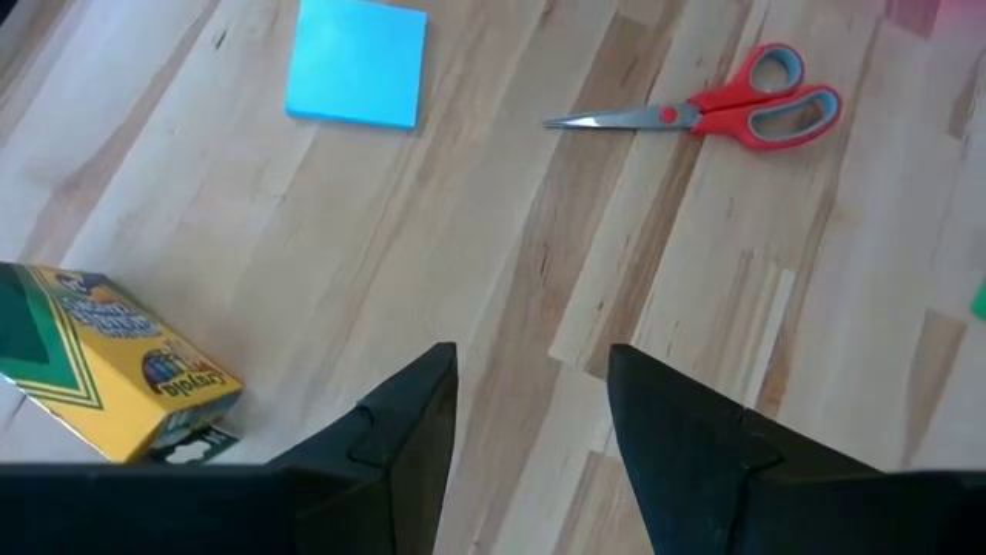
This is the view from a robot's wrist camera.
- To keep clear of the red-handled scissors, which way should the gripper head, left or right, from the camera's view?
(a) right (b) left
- (b) left
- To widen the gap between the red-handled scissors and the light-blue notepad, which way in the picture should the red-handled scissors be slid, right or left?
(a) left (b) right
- (b) right
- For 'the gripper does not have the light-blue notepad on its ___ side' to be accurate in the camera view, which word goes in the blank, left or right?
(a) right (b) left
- (a) right
